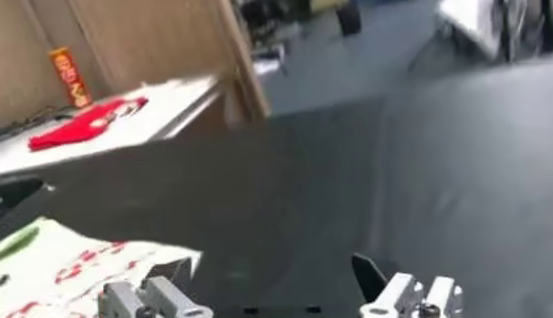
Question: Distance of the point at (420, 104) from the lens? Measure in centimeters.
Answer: Approx. 53.0 cm

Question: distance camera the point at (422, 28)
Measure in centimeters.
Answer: Approx. 422.5 cm

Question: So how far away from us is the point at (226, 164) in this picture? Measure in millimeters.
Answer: Approx. 566 mm

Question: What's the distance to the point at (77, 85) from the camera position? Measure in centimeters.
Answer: Approx. 145.4 cm

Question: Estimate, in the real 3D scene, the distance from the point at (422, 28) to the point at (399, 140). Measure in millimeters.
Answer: Approx. 4156 mm

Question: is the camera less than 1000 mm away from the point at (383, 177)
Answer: Yep

